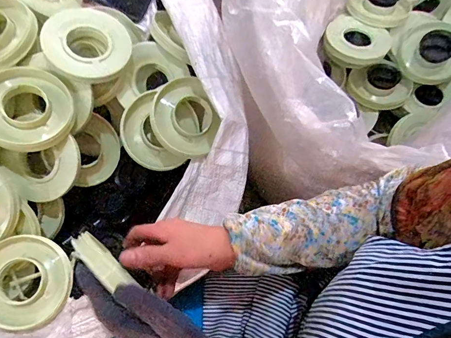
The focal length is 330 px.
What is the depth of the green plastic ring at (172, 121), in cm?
54.6
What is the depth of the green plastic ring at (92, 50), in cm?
51.1
